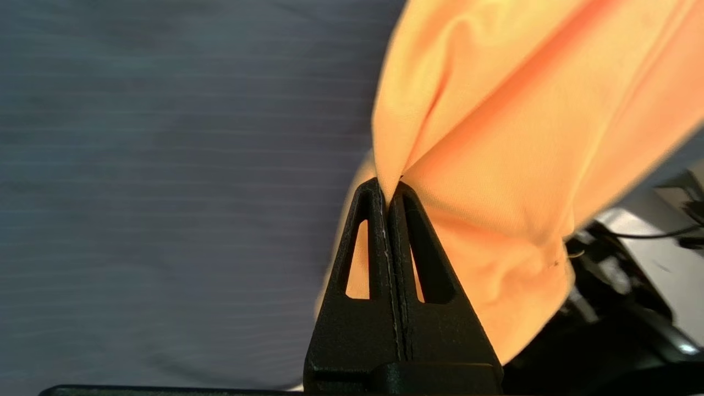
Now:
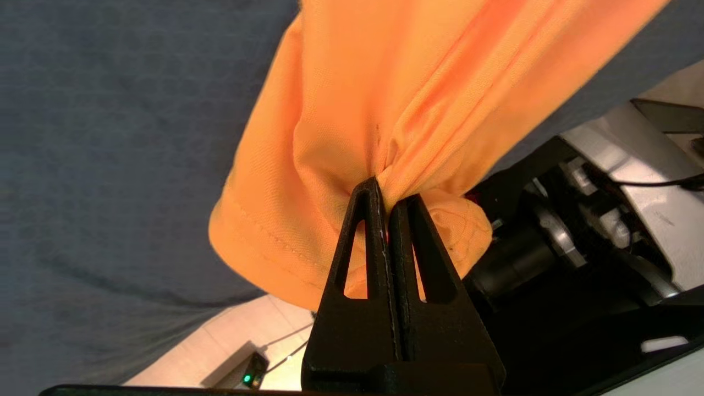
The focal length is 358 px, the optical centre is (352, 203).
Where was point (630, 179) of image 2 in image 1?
[626, 231]
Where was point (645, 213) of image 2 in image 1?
[641, 260]
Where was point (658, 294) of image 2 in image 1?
[678, 349]
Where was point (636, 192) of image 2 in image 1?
[632, 243]
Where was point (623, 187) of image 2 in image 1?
[621, 238]
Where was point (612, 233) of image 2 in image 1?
[612, 279]
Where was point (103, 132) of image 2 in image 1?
[224, 246]
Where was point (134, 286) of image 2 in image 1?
[221, 376]
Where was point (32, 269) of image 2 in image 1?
[135, 367]
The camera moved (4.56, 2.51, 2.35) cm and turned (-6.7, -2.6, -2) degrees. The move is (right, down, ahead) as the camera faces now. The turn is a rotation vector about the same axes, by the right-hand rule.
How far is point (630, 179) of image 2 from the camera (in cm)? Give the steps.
Match in image 1: (626, 231)
Lens distortion: small
With the camera's turn undone = (626, 231) rotated by (6.7, 2.6, 2) degrees = (651, 199)
Parallax in x = 651 − 630 = 21 px
Pixels from centre = 651 − 352 = 299 px
Depth = (focal length × move right − pixels from centre × move ahead) / parallax = (358 × 4.56 − 299 × 2.35) / 21 = (1632.48 − 702.65) / 21 = 929.83 / 21 = 44.3 cm
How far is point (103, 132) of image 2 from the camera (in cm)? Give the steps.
Match in image 1: (224, 246)
Lens distortion: small
With the camera's turn undone = (224, 246) rotated by (6.7, 2.6, 2) degrees = (242, 199)
Parallax in x = 242 − 103 = 139 px
Pixels from centre = 242 − 352 = -110 px
Depth = (focal length × move right − pixels from centre × move ahead) / parallax = (358 × 4.56 − (-110) × 2.35) / 139 = (1632.48 − (-258.5)) / 139 = 1890.98 / 139 = 13.6 cm
